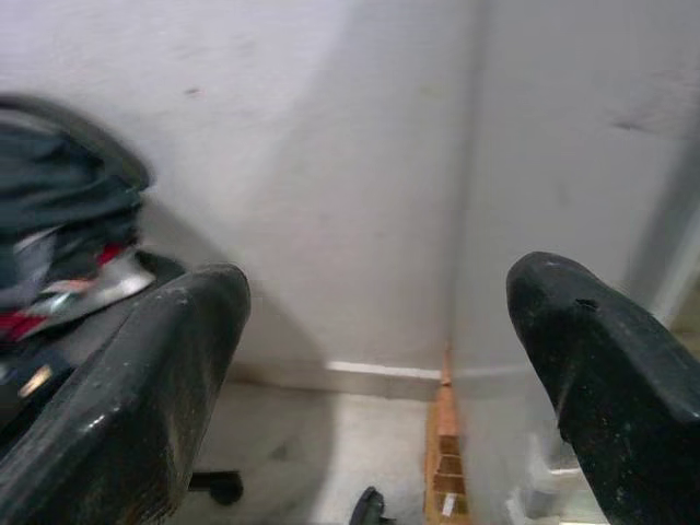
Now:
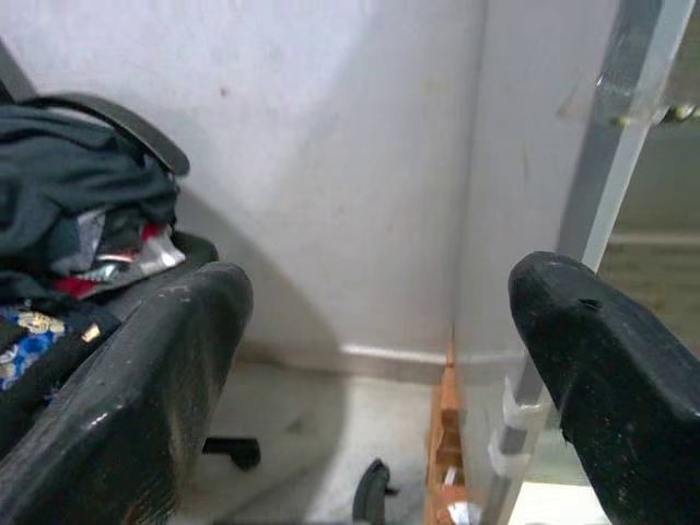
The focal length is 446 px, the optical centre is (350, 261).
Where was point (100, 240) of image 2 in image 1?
[47, 266]
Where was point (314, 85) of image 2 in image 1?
[292, 84]
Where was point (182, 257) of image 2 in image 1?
[145, 282]
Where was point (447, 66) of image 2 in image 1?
[441, 61]
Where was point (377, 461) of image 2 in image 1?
[371, 488]
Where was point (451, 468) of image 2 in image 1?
[449, 495]
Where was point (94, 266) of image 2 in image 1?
[40, 298]
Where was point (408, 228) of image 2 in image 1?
[398, 238]
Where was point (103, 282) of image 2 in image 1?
[49, 318]
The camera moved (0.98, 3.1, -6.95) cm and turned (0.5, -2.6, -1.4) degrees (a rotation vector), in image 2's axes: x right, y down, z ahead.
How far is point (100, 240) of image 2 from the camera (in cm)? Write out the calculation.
Same point in image 1: (47, 266)
Lens distortion: small
Without the rotation = (47, 266) rotated by (-0.5, 2.6, 1.4) degrees = (76, 263)
Shift in x = 76 - 100 = -24 px
Pixels from centre = 76 - 350 = -274 px
Depth = (focal length * move right - pixels from centre * move ahead) / shift = (446 * 0.98 - (-274) * (-6.95)) / (-24) = (437.08 - 1904.3) / (-24) = -1467.22 / (-24) = 61.1 cm
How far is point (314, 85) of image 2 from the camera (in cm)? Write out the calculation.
Same point in image 1: (292, 84)
Lens distortion: small
Without the rotation = (292, 84) rotated by (-0.5, 2.6, 1.4) degrees = (317, 88)
Shift in x = 317 - 314 = 3 px, too small to triangulate
Depth by eye ~ 69.7 cm
